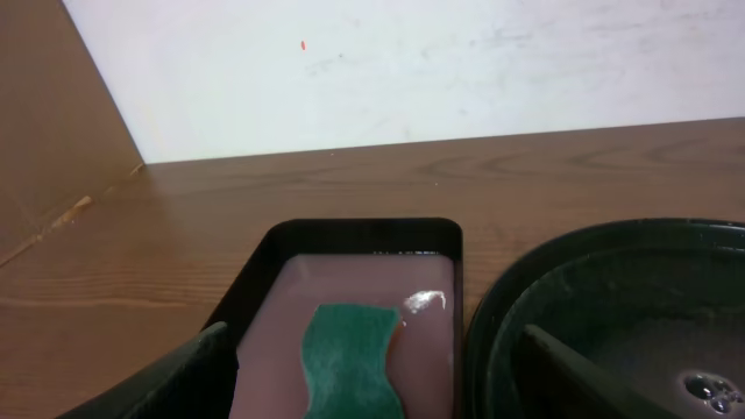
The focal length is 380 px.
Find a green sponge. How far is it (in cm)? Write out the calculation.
Position in the image: (350, 331)
Opposite edges: (303, 363), (384, 360)
Size in pixels = sqrt((384 - 303)^2 + (363 - 360)^2) = 81 px
True size ≈ 5.5 cm
Distance from the camera = focal length * true size / size in pixels = 380 * 5.5 / 81 = 25.8 cm
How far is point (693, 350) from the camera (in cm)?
24.9
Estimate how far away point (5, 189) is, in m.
0.478
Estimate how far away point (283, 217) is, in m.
0.473
